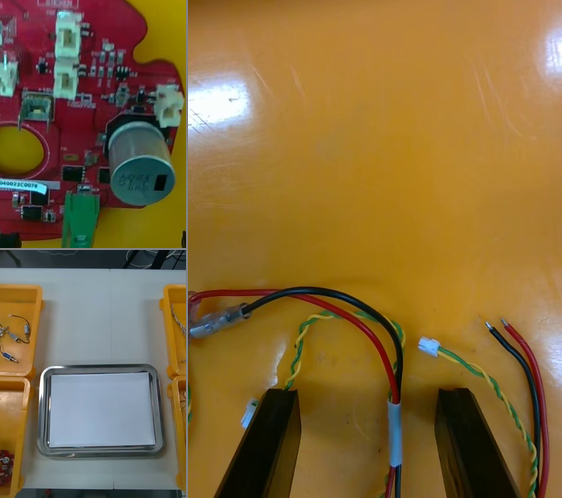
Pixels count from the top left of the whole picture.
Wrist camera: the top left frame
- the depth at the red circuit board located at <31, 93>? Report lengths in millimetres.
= 93
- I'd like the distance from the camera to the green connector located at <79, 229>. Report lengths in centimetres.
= 10.6
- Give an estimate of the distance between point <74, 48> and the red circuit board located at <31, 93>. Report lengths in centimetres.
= 2.1
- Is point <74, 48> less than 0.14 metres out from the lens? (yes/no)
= yes
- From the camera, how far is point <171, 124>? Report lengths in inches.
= 3.5
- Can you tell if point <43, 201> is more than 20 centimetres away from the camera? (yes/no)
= no
